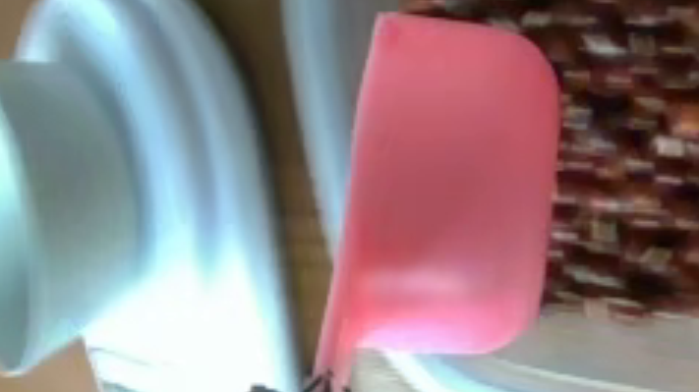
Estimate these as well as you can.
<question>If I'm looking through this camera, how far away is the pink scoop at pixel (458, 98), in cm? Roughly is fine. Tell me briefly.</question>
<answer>The pink scoop at pixel (458, 98) is at a depth of 12cm.</answer>
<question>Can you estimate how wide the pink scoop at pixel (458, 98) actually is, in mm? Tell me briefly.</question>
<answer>Edge to edge, the pink scoop at pixel (458, 98) spans 25mm.</answer>
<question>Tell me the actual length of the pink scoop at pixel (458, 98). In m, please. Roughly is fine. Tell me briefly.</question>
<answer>The longest side of the pink scoop at pixel (458, 98) is approximately 0.04m.</answer>
